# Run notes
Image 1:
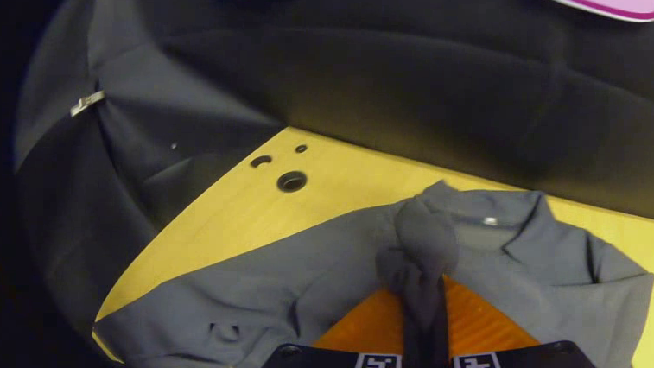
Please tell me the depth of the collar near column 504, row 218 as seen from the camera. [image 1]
12.0in
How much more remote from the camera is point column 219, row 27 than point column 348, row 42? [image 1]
3.8in
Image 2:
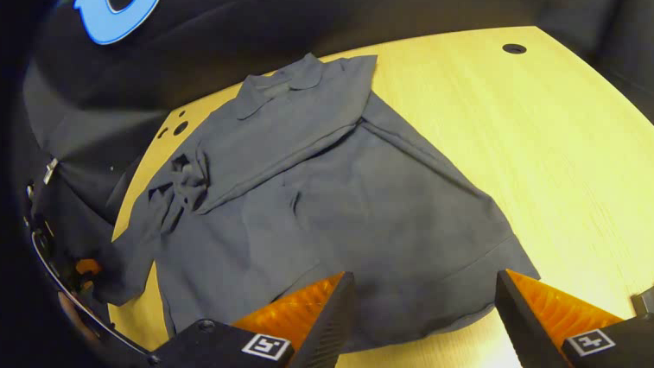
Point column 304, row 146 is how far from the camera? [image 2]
16.9in
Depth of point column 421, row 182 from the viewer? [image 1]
15.9in
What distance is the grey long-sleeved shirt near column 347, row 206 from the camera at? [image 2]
13.3in
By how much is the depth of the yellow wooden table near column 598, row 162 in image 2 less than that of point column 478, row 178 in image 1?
6.2in
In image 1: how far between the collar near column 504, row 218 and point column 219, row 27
22.1in
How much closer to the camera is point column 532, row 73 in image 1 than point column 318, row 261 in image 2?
4.7in
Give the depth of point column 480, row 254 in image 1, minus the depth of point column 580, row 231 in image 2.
3.0in
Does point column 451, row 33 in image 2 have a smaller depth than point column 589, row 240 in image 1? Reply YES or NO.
NO
